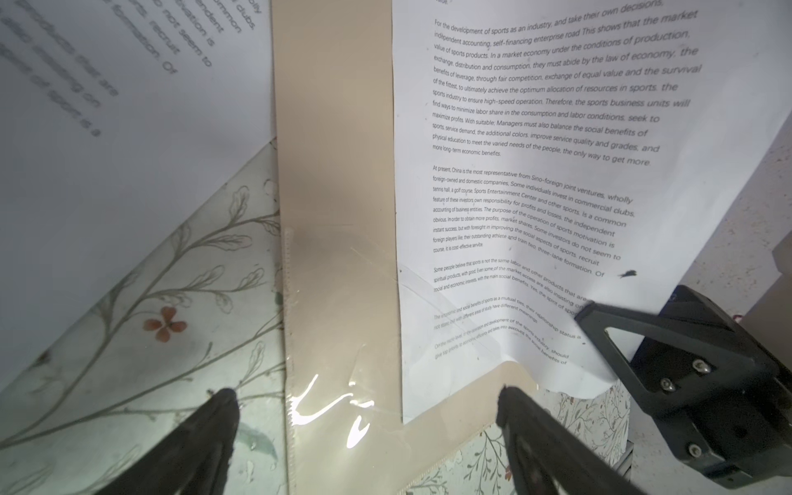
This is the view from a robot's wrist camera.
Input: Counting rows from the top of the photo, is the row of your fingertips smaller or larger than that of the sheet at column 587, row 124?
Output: larger
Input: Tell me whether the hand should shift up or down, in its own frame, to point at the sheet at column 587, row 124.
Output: up
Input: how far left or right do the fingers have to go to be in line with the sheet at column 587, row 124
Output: right by 12.7 centimetres
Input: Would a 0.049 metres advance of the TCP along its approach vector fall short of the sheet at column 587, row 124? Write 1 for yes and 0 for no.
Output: 1
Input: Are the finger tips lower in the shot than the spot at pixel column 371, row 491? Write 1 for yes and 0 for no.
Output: 0
